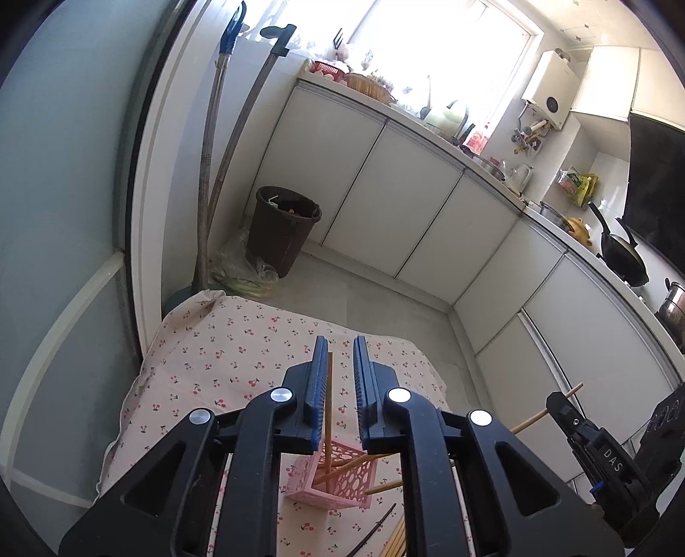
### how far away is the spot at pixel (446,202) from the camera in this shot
109.0 cm

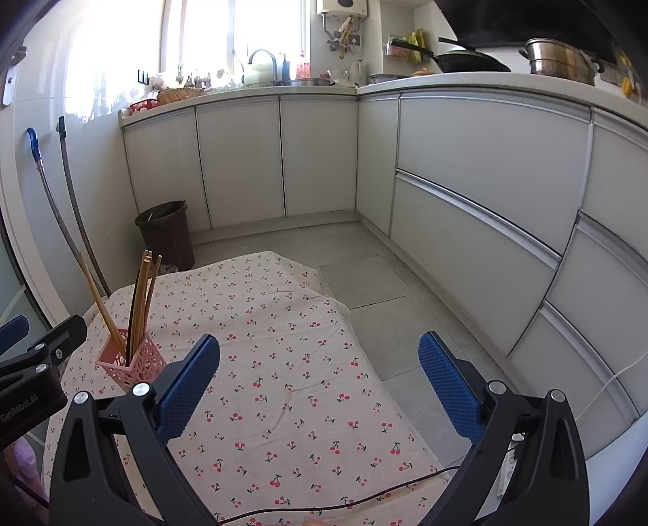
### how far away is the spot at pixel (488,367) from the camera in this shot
59.3 cm

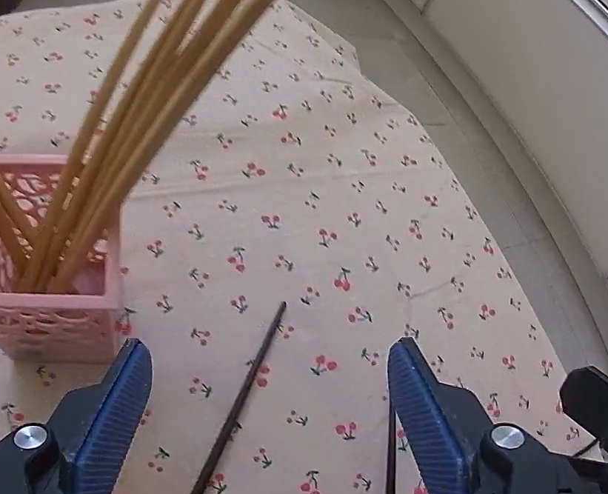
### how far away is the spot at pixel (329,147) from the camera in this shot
38.6 cm

